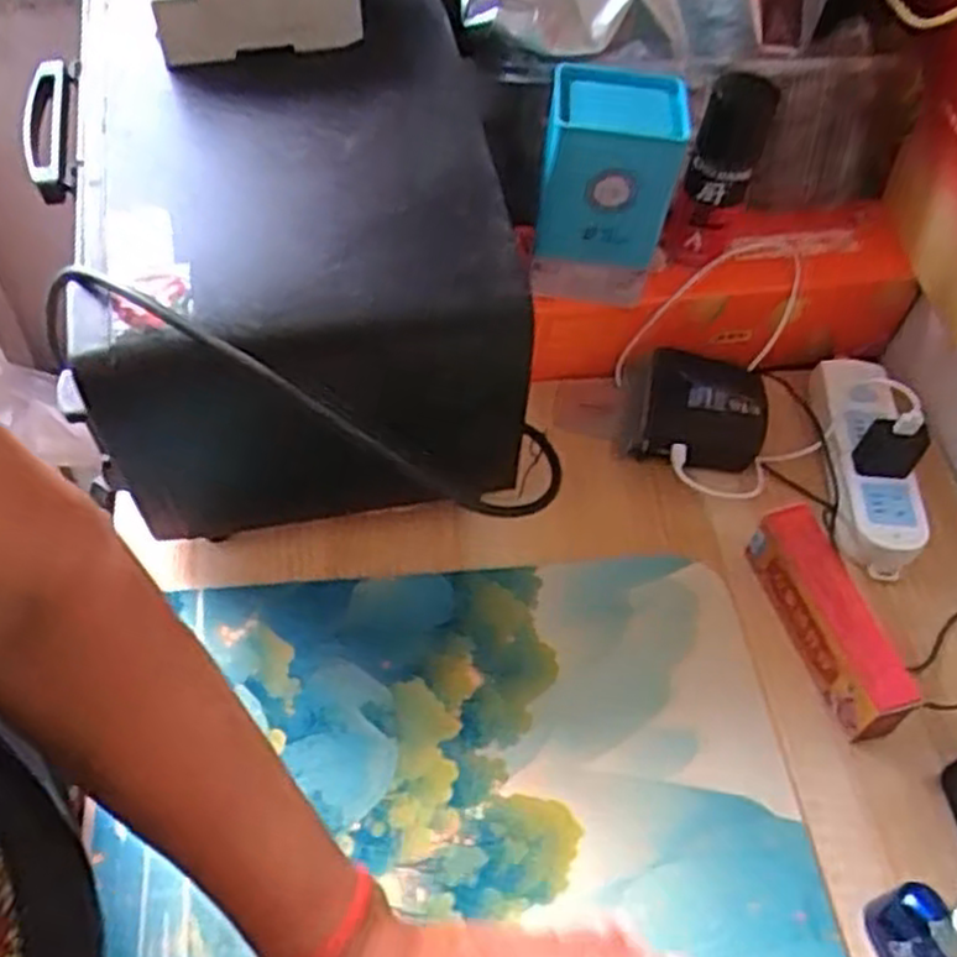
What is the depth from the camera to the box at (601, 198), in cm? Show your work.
Edges: (626, 69), (597, 302)
Actual span across the view: about 15.4 cm
Span in pixels = sqrt((626 - 597)^2 + (302 - 69)^2) = 235 px
Focal length: about 940 px
Distance = focal length * actual span / span in pixels = 940 * 15.4 / 235 = 61.6 cm
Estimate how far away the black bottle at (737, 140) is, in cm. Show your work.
Edges: (754, 73), (709, 207)
Actual span across the view: about 9.4 cm
Span in pixels = sqrt((754 - 709)^2 + (207 - 73)^2) = 141 px
Distance = focal length * actual span / span in pixels = 940 * 9.4 / 141 = 62.7 cm
